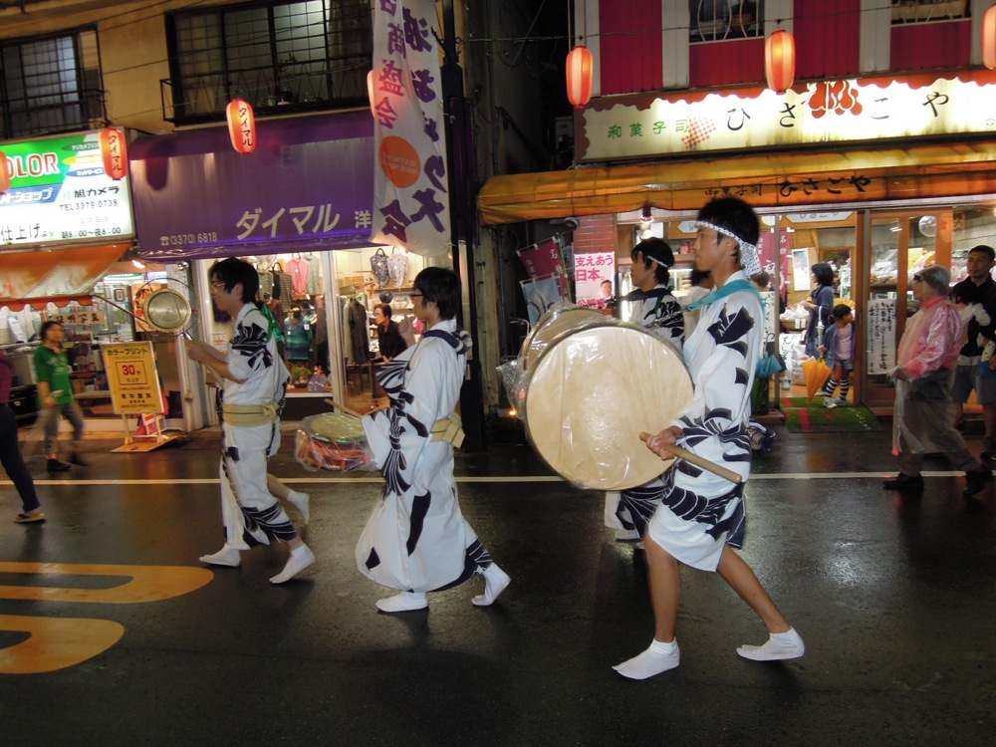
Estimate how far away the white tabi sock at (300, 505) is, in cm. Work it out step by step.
Edges: (288, 491), (309, 518)
Physical size ≈ 21.2 cm
Size in the image = sqrt((309 - 288)^2 + (518 - 491)^2) = 34 px
Focal length ≈ 690 px
Depth = focal length * physical size / size in the image = 690 * 21.2 / 34 = 430.2 cm
